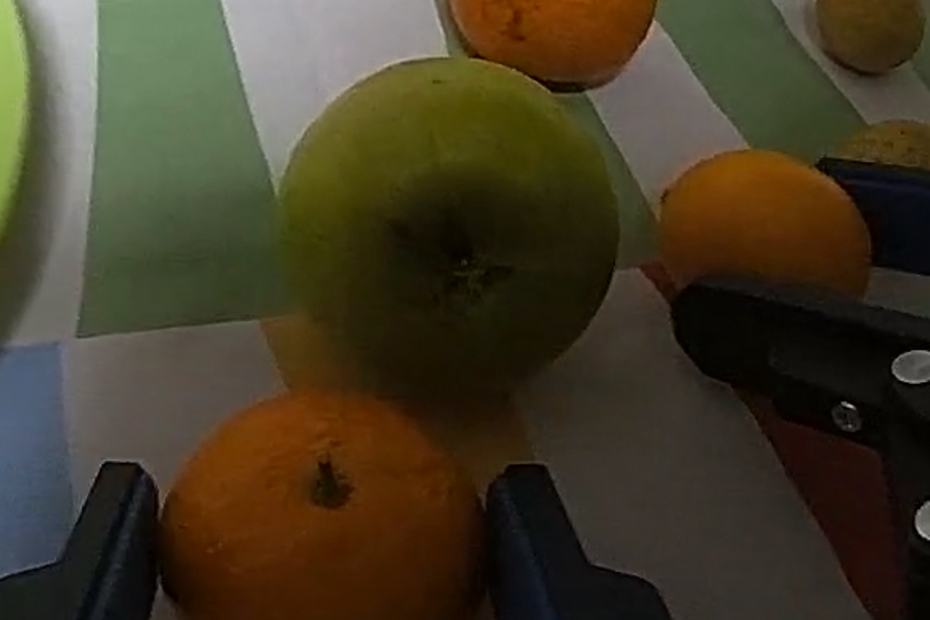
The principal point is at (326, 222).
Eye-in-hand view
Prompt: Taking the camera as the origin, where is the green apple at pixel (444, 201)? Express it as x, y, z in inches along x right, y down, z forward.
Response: (0.6, -0.2, 5.0)

